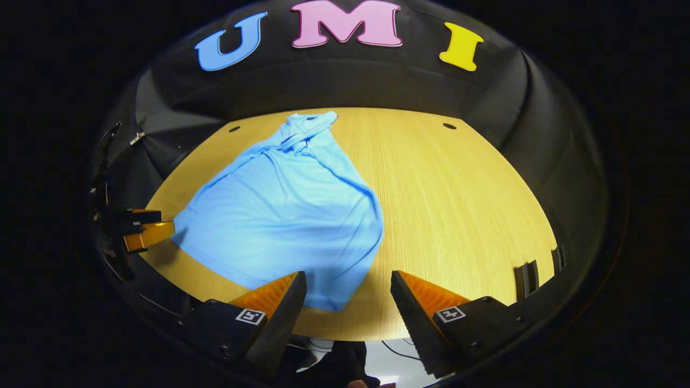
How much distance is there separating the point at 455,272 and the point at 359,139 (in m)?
0.379

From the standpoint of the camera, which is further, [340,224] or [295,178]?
[295,178]

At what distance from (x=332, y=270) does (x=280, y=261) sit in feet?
0.227

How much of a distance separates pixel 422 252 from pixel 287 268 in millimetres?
175

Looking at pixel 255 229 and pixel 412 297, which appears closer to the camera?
pixel 412 297

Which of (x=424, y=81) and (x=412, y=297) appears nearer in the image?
(x=412, y=297)

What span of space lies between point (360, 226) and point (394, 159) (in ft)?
0.640

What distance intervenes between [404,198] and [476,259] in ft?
0.526

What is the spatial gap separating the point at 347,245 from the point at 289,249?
77 millimetres

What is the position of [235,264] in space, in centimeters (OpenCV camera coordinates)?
(-15.3, 10.4, 18.8)

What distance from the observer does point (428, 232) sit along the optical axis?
8.61 inches

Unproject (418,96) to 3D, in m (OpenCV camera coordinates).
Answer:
(0.281, -0.445, 0.512)

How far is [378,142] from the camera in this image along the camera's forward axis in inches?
15.63

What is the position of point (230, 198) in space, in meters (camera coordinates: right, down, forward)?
(-0.217, -0.001, 0.274)

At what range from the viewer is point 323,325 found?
0.141 metres

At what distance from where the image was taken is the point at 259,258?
198mm

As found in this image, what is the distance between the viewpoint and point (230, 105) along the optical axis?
0.519 metres

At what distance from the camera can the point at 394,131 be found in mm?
441

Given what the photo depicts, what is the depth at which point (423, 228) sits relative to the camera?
22.5 centimetres

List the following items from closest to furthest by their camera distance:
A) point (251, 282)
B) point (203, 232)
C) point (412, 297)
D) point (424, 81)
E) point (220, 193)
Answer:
point (412, 297), point (251, 282), point (203, 232), point (220, 193), point (424, 81)

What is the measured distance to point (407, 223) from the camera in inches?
9.15

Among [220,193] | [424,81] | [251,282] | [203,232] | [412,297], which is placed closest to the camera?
[412,297]

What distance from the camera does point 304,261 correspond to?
0.198m
